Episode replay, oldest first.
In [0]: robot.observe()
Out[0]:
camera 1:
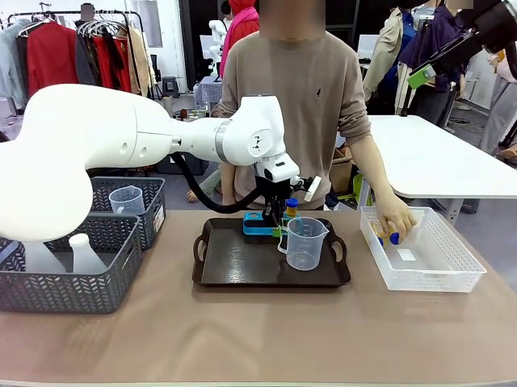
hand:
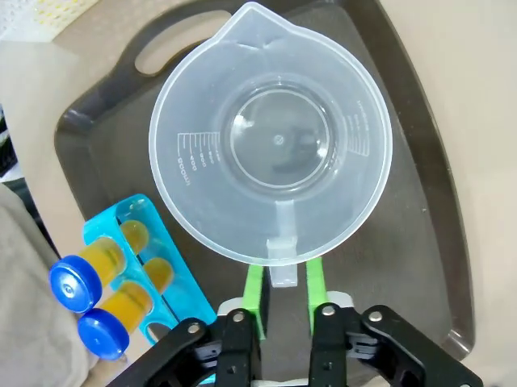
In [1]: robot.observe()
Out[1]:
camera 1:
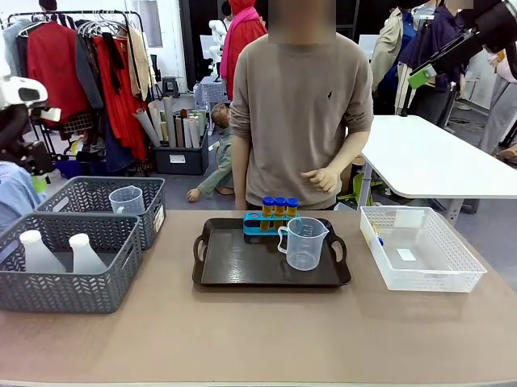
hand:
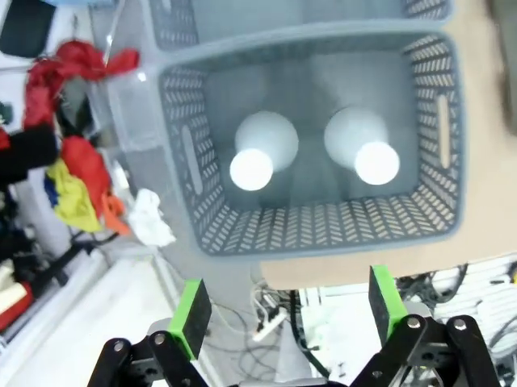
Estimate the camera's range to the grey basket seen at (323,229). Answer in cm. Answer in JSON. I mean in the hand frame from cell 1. {"value_cm": 34.0}
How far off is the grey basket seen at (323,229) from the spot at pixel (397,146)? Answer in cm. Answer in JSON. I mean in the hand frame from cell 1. {"value_cm": 15.9}
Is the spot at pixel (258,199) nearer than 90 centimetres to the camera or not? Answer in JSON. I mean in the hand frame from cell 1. {"value": true}
